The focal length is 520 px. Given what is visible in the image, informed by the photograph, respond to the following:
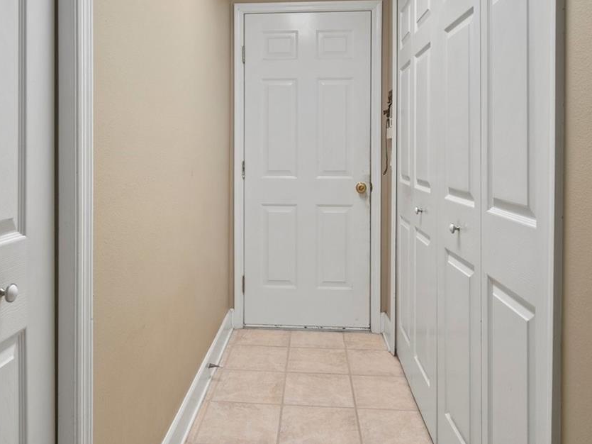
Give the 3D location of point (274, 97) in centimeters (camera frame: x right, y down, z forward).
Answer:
(-15, -84, 342)

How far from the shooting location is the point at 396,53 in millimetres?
3006

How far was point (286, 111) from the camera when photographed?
11.3 feet

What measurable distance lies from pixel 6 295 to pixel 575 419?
1.17m

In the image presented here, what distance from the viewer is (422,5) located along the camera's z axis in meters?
2.32

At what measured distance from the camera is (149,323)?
180 cm

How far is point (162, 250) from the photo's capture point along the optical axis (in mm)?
1917

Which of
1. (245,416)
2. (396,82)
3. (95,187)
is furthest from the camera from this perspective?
(396,82)

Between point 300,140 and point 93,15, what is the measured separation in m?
2.31

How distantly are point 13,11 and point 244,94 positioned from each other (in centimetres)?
251

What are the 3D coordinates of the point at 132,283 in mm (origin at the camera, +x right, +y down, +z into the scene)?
(-499, 180, 1595)

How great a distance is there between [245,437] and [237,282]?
1425 mm

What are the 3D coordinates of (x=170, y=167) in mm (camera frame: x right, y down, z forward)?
(-491, -216, 2002)

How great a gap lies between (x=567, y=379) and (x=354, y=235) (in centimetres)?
240

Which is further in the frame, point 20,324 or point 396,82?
point 396,82

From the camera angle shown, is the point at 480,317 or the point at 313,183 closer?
the point at 480,317

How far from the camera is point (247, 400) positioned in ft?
8.54

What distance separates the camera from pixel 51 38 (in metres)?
1.12

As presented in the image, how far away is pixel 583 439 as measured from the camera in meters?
1.13

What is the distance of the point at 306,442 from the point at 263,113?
2028mm

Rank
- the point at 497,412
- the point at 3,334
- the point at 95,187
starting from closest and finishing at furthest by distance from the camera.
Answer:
the point at 3,334 < the point at 95,187 < the point at 497,412

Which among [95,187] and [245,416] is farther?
[245,416]

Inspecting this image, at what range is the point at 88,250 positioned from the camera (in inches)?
49.0
